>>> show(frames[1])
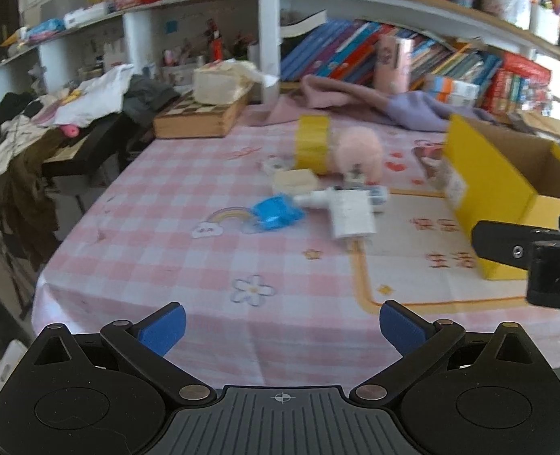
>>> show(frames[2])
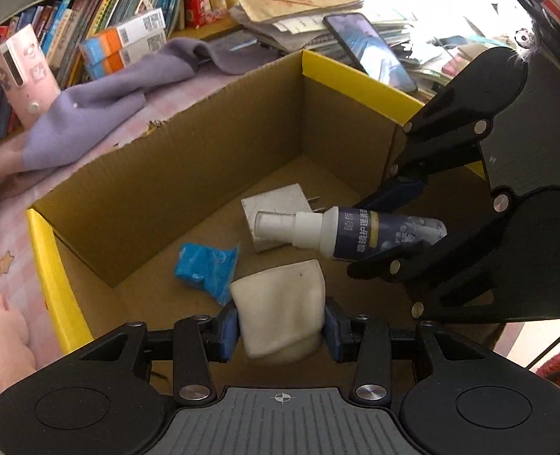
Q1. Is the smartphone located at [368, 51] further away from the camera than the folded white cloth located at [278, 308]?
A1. yes

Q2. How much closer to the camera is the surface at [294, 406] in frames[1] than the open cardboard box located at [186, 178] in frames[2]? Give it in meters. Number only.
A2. 0.164

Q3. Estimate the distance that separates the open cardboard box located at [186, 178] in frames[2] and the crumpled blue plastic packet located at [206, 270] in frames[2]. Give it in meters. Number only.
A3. 0.071

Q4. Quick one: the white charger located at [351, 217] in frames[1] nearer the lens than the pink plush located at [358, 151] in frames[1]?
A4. yes

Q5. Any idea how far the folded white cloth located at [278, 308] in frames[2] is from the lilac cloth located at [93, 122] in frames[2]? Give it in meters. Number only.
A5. 0.365

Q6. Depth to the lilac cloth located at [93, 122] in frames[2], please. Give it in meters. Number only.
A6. 0.332

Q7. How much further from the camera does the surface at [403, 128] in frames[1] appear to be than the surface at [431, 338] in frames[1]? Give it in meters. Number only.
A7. 0.531

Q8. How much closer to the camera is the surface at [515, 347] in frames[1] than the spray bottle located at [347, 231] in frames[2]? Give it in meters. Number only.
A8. 0.099

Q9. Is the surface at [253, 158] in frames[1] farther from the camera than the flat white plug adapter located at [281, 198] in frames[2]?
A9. yes

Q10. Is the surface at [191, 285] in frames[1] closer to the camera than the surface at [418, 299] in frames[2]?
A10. no

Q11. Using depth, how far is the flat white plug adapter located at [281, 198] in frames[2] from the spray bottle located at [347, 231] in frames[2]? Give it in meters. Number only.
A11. 0.088

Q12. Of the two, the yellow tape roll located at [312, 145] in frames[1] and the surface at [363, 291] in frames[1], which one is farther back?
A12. yellow tape roll located at [312, 145] in frames[1]

